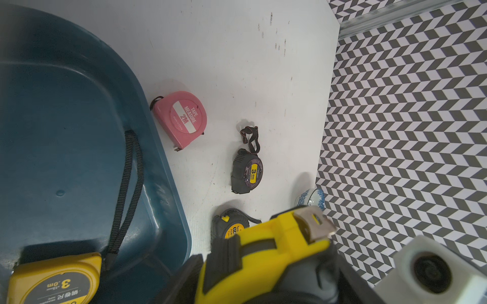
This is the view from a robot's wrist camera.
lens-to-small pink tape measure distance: 23.1 cm
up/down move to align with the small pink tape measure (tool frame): 4.0 cm up
